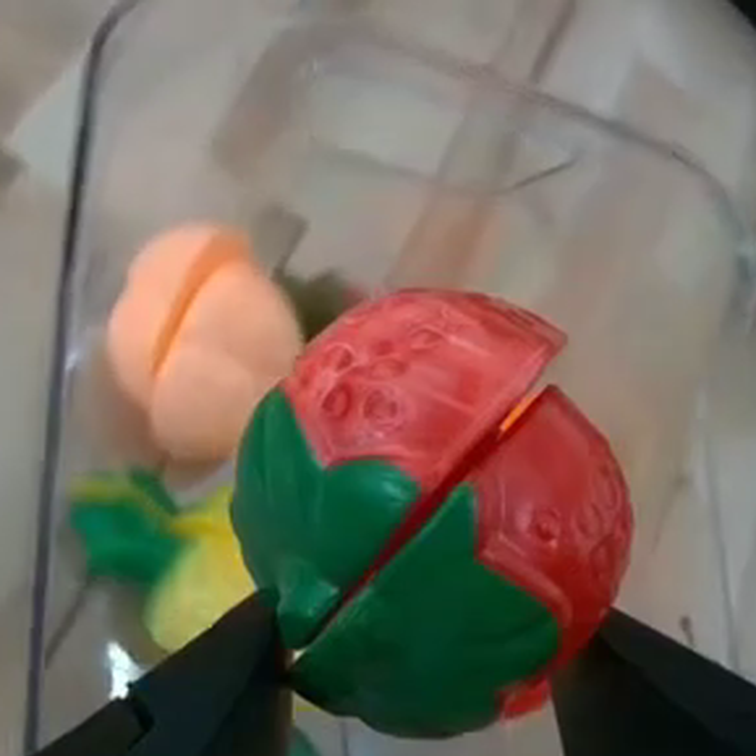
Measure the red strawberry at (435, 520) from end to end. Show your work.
Actual size ≈ 4.7 cm
Edges: (353, 309), (510, 714)
Size in the image = sqrt((510 - 353)^2 + (714 - 309)^2) = 434 px
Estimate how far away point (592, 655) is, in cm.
9.0
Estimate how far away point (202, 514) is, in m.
0.21
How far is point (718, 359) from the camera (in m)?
0.37
